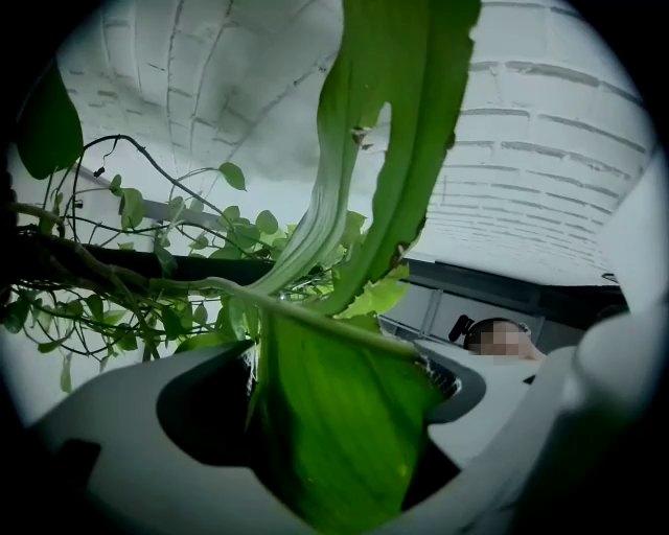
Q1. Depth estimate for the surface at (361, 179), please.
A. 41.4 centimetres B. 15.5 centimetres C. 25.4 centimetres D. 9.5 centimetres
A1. A

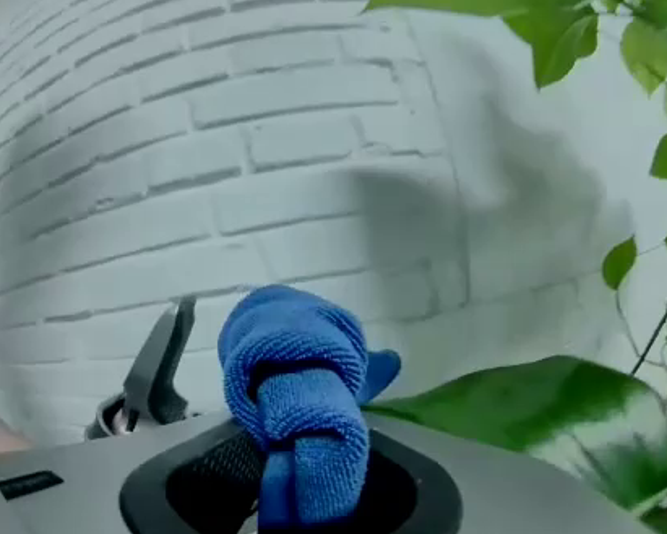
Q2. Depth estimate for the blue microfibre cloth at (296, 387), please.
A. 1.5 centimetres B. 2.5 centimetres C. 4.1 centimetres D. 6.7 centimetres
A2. D

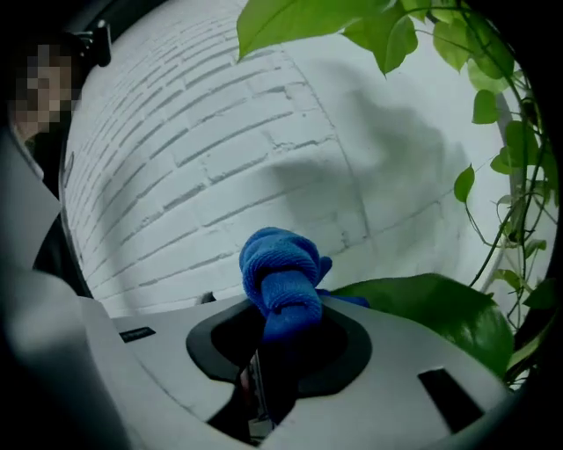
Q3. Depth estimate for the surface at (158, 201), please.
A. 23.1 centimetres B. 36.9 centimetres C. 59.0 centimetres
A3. A

